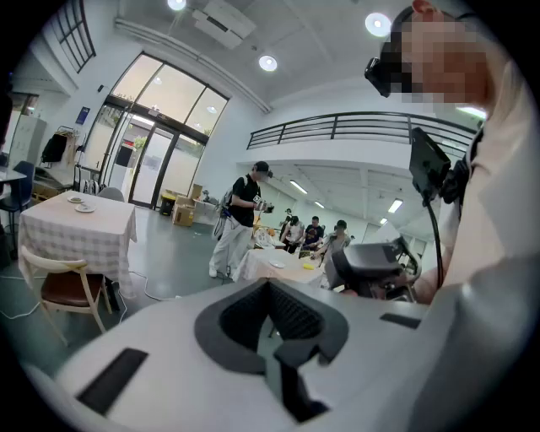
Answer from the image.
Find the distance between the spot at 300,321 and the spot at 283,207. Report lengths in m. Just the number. 5.7
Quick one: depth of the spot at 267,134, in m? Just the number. 3.6
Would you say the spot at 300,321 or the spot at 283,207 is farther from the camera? spot at 283,207
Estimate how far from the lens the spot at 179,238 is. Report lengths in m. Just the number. 2.3
